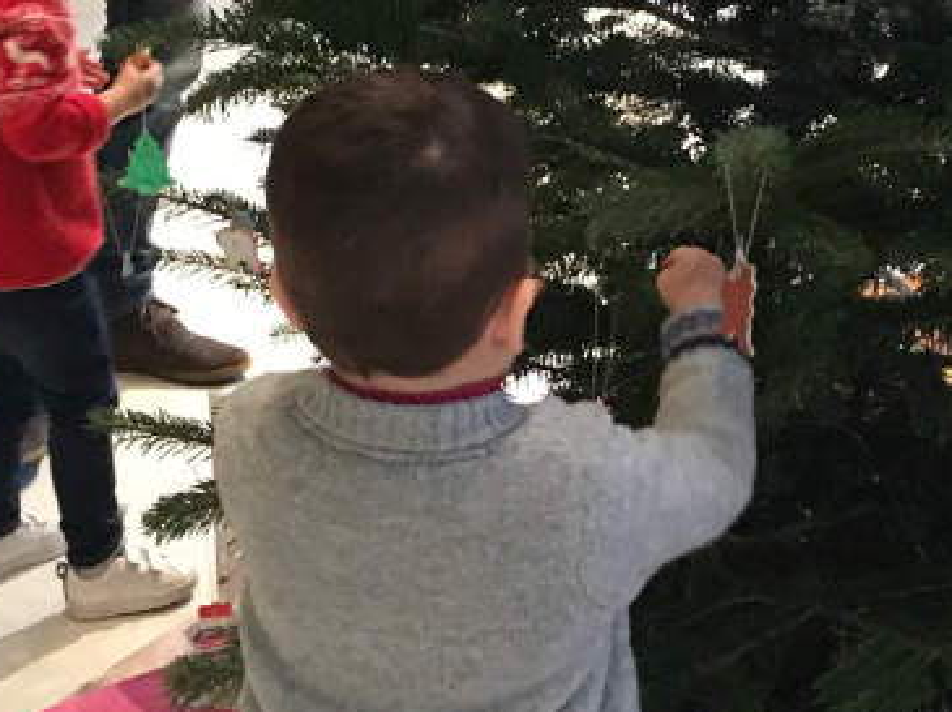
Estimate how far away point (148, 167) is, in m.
1.383
